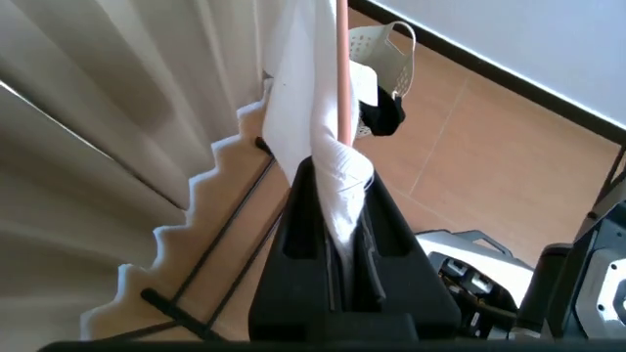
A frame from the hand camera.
Q: Tell me how far it is between the point at 459,137 and the point at 245,19. Measure in metres. Answer in JSON.
A: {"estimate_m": 1.09}
Q: Give the depth of the point at 459,137 relative to the camera. Measure in metres. Answer in JSON.
A: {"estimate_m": 1.52}
Q: distance from the point at 158,212 to the point at 232,288, in metres? Answer in JSON.
A: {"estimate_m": 0.40}
